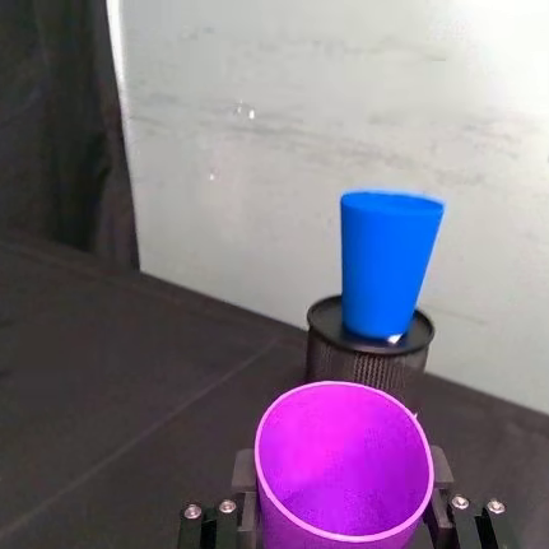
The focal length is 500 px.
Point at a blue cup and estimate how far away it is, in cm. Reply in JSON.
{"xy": [389, 229], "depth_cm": 27.9}
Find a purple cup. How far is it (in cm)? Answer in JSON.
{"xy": [344, 464], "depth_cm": 17.5}
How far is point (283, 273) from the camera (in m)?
0.871
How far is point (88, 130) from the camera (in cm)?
90.6
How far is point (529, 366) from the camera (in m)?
0.684
